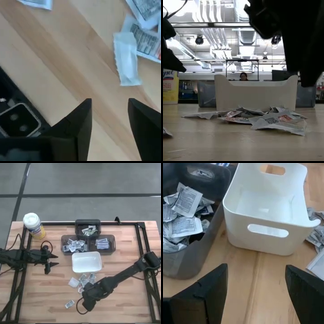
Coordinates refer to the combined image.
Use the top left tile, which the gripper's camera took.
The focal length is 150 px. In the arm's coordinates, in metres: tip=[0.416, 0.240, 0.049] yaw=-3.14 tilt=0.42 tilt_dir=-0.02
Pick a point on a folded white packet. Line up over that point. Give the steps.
Folded white packet: at (128, 64)
Spot straight below the gripper: (130, 82)
Error right in the picture ≈ -0.004 m
Error up in the picture ≈ 0.018 m
Picture right, in the arm's axes = (cos(yaw), sin(yaw)) = (cos(-3.14), sin(-3.14)) = (-1.000, -0.002)
Picture up, in the arm's axes = (-sin(yaw), cos(yaw)) = (0.002, -1.000)
Move = error right · picture right + error up · picture up = -0.004 · (-1.000, -0.002) + 0.018 · (0.002, -1.000) = (0.004, -0.018) m
Goal = tip + move = (0.416, 0.240) + (0.004, -0.018) = (0.420, 0.222) m
Length of the move = √(0.004² + (-0.018)²) = 0.018 m
Already lined up (within 0.02 m)? 0.018 < 0.02, so yes
